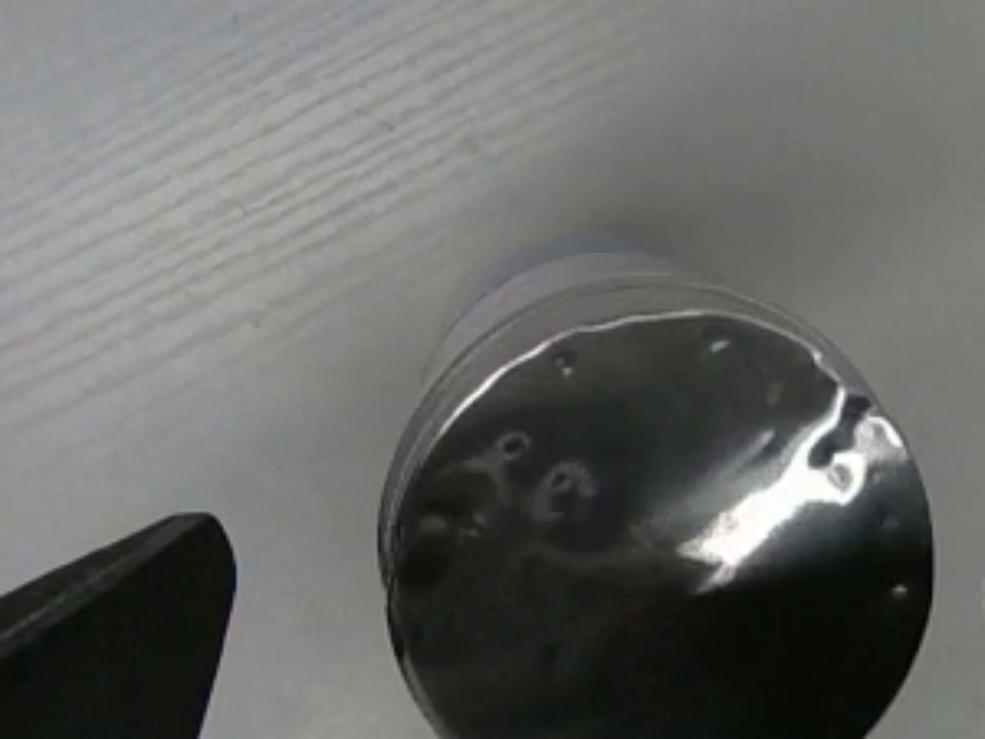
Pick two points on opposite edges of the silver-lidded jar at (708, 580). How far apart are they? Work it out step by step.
Real size ≈ 5.9 cm
Edges: (399, 452), (908, 664)
Size in the image = √((908 − 399)² + (664 − 452)²) = 551 px
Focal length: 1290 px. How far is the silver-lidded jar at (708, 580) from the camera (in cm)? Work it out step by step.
Distance = focal length × real size ÷ size in the image = 1290 × 5.9 ÷ 551 = 13.8 cm
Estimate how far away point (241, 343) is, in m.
0.264
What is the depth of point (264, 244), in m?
0.261
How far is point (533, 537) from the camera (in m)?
0.132
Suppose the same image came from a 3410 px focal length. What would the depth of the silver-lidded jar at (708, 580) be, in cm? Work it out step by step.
Distance = focal length × real size ÷ size in the image = 3410 × 5.9 ÷ 551 = 36.5 cm
